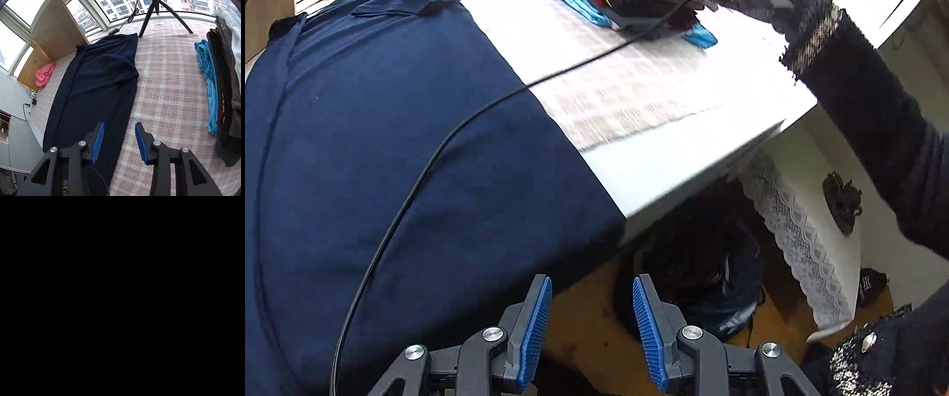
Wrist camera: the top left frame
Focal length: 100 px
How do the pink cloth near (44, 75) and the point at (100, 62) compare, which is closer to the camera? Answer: point at (100, 62)
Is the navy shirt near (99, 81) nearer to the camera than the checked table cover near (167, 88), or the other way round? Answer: checked table cover
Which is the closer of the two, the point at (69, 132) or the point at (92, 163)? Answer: point at (92, 163)
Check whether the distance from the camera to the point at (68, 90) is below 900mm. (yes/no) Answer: yes
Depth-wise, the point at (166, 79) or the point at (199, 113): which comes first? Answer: point at (199, 113)
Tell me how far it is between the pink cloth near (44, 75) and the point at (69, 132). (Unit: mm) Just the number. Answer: 607
